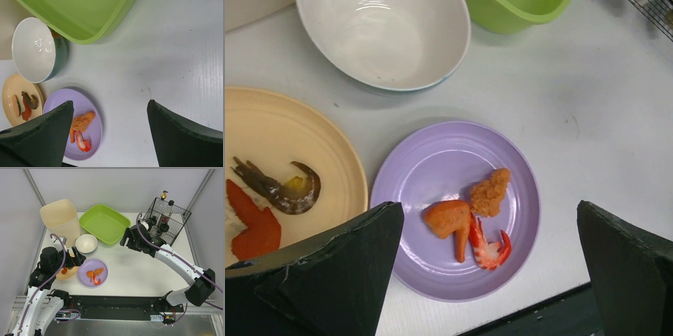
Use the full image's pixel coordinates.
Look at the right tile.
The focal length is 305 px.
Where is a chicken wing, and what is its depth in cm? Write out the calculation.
Pixel: (446, 217)
Endpoints: (441, 239), (471, 211)
Apparent size = sqrt((471 - 441)**2 + (239 - 211)**2) = 41 px
Actual size ~ 4.4 cm
Depth = focal length * actual size / apparent size = 305 * 4.4 / 41 = 32.7 cm
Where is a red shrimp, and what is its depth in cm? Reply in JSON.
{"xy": [488, 245], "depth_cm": 35.8}
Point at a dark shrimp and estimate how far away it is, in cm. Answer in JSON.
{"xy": [285, 190], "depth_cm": 28.1}
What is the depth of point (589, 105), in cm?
47.1
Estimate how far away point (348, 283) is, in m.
0.095
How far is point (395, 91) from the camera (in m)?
0.278
